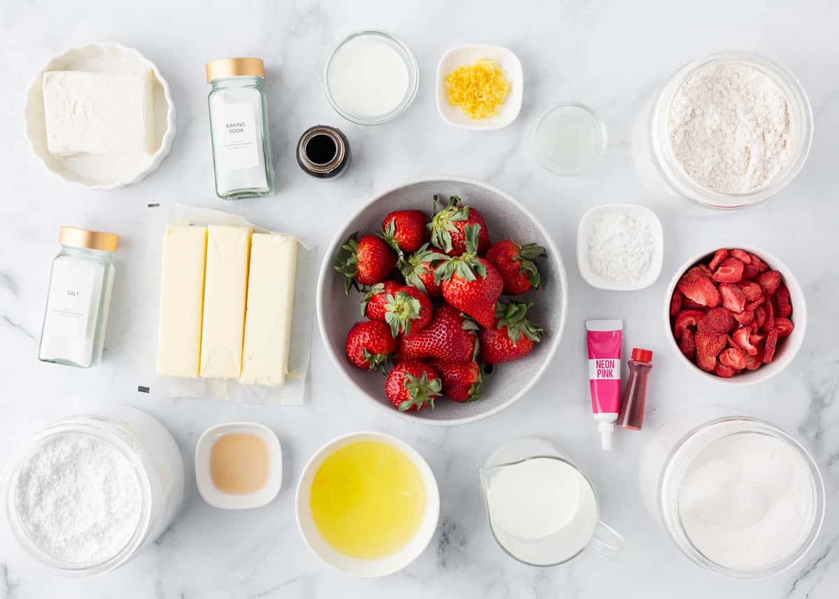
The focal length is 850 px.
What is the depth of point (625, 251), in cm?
65.0
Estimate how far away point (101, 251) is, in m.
0.68
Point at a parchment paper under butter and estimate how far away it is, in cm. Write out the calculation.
Location: (221, 386)
Opposite edges: (159, 205), (284, 405)
Span in pixels = sqrt((284 - 159)**2 + (405 - 205)**2) = 236 px
True span ~ 18.8 cm
Distance = focal length * true span / span in pixels = 850 * 18.8 / 236 = 67.7 cm
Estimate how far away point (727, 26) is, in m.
0.67
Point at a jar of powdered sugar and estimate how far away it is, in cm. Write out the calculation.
Location: (94, 490)
Opposite edges: (17, 537), (175, 443)
Span in pixels = sqrt((175 - 17)**2 + (537 - 443)**2) = 184 px
True span ~ 13.7 cm
Distance = focal length * true span / span in pixels = 850 * 13.7 / 184 = 63.3 cm
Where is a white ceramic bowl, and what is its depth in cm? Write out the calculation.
Location: (500, 227)
Opposite edges: (319, 288), (565, 305)
Span in pixels = sqrt((565 - 319)**2 + (305 - 288)**2) = 247 px
True span ~ 18.4 cm
Distance = focal length * true span / span in pixels = 850 * 18.4 / 247 = 63.3 cm
